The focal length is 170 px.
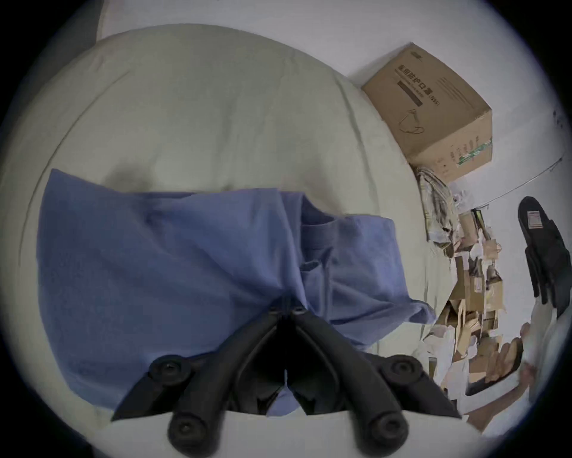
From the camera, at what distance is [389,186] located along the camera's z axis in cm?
33.5

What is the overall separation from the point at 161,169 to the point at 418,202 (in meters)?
0.649

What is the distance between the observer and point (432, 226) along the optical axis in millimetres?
417

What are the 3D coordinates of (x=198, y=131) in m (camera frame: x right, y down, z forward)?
(-0.096, -0.108, 0.151)

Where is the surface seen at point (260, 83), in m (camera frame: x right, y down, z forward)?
(-0.047, -0.270, 0.234)

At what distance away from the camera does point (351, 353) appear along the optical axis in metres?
0.052

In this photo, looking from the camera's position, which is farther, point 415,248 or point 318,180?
point 415,248

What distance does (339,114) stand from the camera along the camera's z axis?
0.334 m

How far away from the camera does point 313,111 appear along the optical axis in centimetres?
27.5

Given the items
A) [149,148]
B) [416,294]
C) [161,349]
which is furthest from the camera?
[416,294]

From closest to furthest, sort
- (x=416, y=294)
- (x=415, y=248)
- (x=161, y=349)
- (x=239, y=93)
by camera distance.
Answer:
(x=161, y=349) → (x=239, y=93) → (x=416, y=294) → (x=415, y=248)

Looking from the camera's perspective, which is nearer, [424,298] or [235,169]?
[235,169]

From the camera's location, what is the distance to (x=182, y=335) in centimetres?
8.9

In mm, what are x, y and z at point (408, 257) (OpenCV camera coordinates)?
(253, 57, 289)

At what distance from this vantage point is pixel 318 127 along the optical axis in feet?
0.853

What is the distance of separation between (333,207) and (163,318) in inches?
8.30

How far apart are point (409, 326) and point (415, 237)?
21.7cm

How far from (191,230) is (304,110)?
0.943 feet

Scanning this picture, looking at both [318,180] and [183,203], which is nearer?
[183,203]

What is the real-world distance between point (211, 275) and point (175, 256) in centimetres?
3.0

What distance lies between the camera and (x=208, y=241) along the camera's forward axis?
115 millimetres

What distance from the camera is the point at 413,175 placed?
21.06 inches

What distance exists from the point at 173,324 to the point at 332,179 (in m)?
0.242
